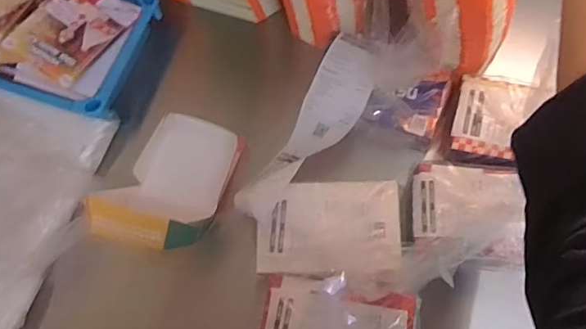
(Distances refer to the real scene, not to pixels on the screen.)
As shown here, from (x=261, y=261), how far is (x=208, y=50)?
607mm

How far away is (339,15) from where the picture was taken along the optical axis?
0.646 metres

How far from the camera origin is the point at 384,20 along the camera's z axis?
562 millimetres

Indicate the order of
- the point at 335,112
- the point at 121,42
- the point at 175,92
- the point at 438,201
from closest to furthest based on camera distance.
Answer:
the point at 438,201 → the point at 335,112 → the point at 121,42 → the point at 175,92

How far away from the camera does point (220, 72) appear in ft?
3.585

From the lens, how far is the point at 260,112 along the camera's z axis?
1155 millimetres

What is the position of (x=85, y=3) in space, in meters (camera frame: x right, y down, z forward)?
(-0.282, -0.222, 0.698)

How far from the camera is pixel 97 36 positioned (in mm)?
690

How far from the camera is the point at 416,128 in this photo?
610 mm

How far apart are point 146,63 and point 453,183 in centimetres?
47.7

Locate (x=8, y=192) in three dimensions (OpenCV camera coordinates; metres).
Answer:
(-0.323, 0.032, 0.599)

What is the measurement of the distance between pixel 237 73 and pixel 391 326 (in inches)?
28.72

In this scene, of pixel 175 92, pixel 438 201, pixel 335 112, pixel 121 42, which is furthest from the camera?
pixel 175 92

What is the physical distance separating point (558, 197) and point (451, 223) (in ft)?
0.856

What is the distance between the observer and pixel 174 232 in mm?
566

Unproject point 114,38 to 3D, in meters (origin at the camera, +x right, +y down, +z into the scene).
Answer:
(-0.243, -0.175, 0.696)

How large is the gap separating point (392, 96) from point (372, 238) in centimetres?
18.9

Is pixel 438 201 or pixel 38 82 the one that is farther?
pixel 38 82

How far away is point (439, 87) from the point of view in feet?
2.010

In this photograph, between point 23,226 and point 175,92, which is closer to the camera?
point 23,226

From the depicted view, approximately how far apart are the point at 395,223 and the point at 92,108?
1.423 ft

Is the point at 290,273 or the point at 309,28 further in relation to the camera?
the point at 309,28

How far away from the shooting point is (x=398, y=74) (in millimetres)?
584
